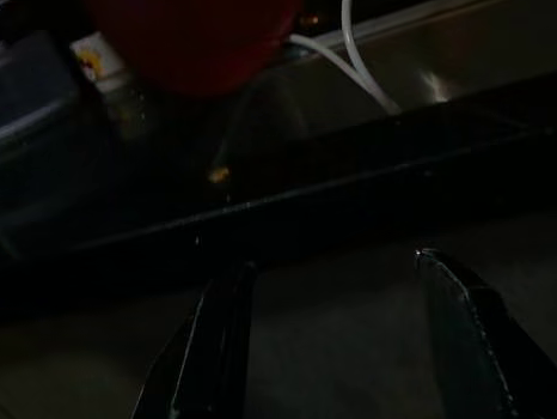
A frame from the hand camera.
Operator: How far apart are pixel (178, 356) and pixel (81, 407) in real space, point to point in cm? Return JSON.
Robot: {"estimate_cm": 43.5}
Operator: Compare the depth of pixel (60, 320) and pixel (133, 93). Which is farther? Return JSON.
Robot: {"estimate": "pixel (133, 93)"}
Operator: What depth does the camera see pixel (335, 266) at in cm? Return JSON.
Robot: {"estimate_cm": 32.5}
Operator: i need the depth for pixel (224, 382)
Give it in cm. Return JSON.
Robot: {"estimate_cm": 7.4}
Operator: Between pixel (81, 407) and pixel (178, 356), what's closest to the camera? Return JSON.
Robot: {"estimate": "pixel (178, 356)"}
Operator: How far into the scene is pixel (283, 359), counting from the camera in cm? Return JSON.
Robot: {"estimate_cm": 38.5}
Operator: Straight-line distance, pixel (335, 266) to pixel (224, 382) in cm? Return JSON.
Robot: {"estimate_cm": 25.5}
